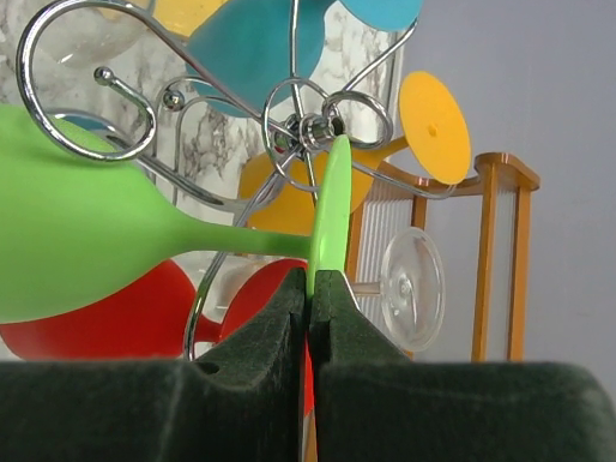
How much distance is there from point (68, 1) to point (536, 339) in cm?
61.3

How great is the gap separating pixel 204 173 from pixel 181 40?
6.05 inches

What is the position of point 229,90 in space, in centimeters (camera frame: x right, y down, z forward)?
(-3.5, -6.3, 21.1)

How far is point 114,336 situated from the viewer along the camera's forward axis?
225mm

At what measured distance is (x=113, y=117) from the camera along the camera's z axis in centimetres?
48.9

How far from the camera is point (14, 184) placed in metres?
0.14

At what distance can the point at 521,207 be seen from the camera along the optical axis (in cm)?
50.6

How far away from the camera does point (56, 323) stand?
0.749 feet

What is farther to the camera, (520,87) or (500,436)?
(520,87)

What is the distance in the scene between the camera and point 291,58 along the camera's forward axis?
22.7 cm

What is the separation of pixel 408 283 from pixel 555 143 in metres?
0.48

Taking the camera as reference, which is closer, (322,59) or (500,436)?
(500,436)

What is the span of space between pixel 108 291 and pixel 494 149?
64.9 cm

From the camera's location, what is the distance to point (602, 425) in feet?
0.10

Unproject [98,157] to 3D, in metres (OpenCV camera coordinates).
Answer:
(-0.066, -0.023, 0.153)

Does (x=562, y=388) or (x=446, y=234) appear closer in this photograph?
(x=562, y=388)

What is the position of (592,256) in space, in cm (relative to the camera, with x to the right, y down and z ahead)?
(35.5, 3.2, 56.5)

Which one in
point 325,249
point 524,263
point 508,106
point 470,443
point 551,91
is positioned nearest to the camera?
point 470,443

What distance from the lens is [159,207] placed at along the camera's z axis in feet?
0.53

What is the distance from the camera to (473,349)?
1.393 feet

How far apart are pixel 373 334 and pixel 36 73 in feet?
1.53

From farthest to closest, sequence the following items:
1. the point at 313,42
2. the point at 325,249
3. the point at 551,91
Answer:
1. the point at 551,91
2. the point at 313,42
3. the point at 325,249

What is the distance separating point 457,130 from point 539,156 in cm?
40.3
